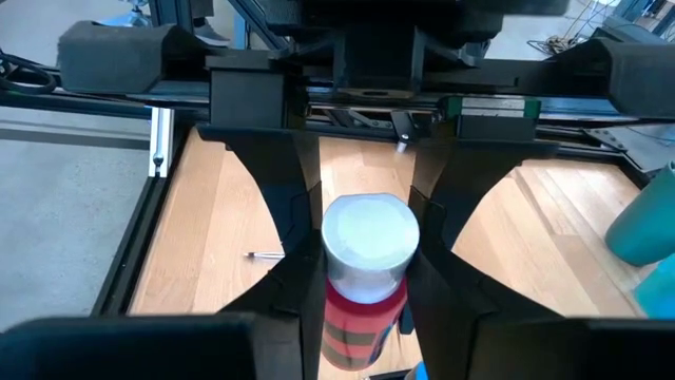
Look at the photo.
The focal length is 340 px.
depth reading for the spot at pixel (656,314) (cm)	37.3
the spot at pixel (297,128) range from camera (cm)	10.0
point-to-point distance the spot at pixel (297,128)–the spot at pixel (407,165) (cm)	40.5
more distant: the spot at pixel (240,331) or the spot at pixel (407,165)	spot at pixel (407,165)
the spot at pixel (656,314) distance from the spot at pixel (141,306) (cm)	52.4
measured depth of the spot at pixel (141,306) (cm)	28.8
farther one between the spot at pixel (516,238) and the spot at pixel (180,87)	spot at pixel (516,238)
